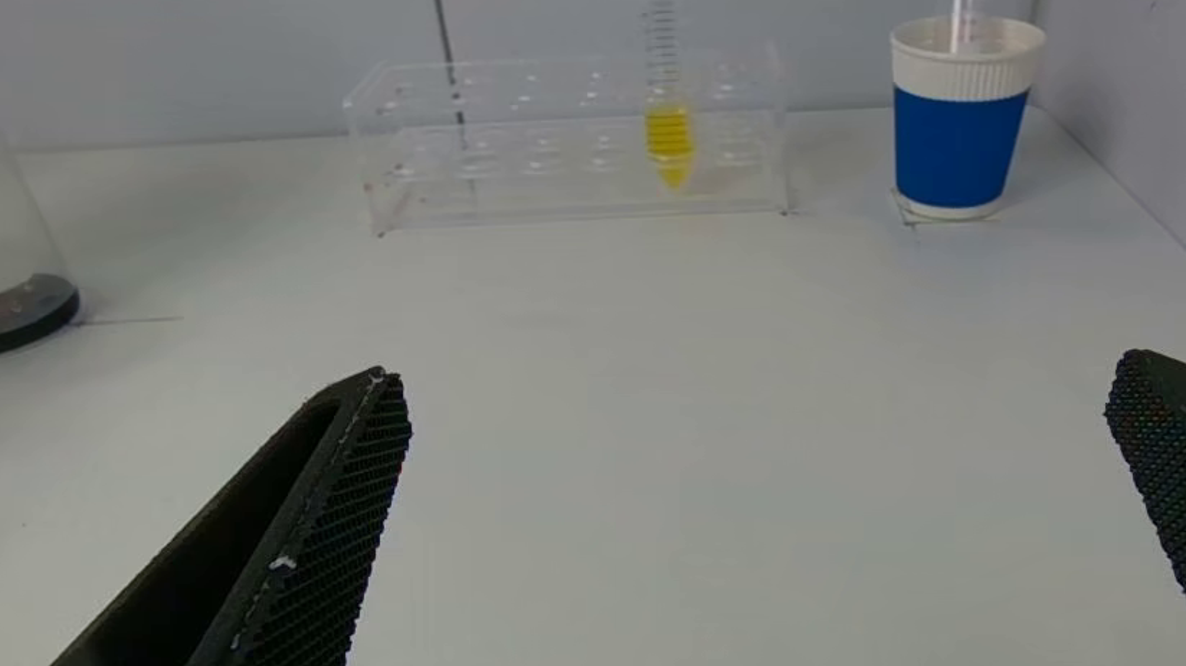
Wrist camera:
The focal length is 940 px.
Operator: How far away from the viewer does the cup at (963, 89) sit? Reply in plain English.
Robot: The camera is 46.0 centimeters from the cup at (963, 89).
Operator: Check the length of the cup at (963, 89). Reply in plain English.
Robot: I'd say 9.1 centimeters.
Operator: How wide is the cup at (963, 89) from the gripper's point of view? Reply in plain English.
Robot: Looks like 6.3 centimeters.
